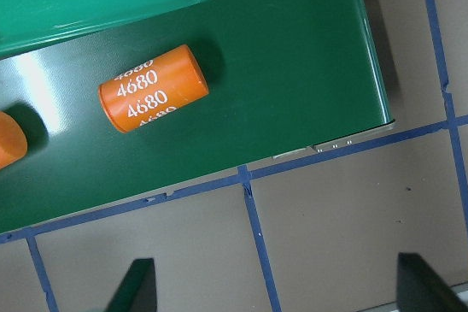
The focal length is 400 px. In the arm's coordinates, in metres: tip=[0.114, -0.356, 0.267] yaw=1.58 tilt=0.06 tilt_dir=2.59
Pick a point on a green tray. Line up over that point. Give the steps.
Green tray: at (283, 49)
Spot straight below the gripper: (247, 159)
Gap right in the picture ≈ 0.030 m
Gap up in the picture ≈ 0.111 m
Picture right, in the arm's axes = (cos(yaw), sin(yaw)) = (cos(1.58), sin(1.58)) = (-0.009, 1.000)
Picture up, in the arm's axes = (-sin(yaw), cos(yaw)) = (-1.000, -0.009)
Move = gap right * picture right + gap up * picture up = 0.030 * (-0.009, 1.000) + 0.111 * (-1.000, -0.009) = (-0.111, 0.029) m
New position = tip + move = (0.114, -0.356) + (-0.111, 0.029) = (0.003, -0.327) m
Distance to move = sqrt((-0.111)^2 + 0.029^2) = 0.115 m
Already lined up (within 0.02 m)? 0.115 >= 0.02, so no
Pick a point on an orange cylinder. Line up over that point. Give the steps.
Orange cylinder: at (166, 83)
Spot straight below the gripper: (247, 159)
Gap right in the picture ≈ -0.069 m
Gap up in the picture ≈ 0.081 m
Picture right, in the arm's axes = (cos(yaw), sin(yaw)) = (cos(1.58), sin(1.58)) = (-0.009, 1.000)
Picture up, in the arm's axes = (-sin(yaw), cos(yaw)) = (-1.000, -0.009)
Move = gap right * picture right + gap up * picture up = -0.069 * (-0.009, 1.000) + 0.081 * (-1.000, -0.009) = (-0.080, -0.070) m
New position = tip + move = (0.114, -0.356) + (-0.080, -0.070) = (0.034, -0.426) m
Distance to move = sqrt((-0.080)^2 + (-0.070)^2) = 0.106 m
Already lined up (within 0.02 m)? 0.106 >= 0.02, so no
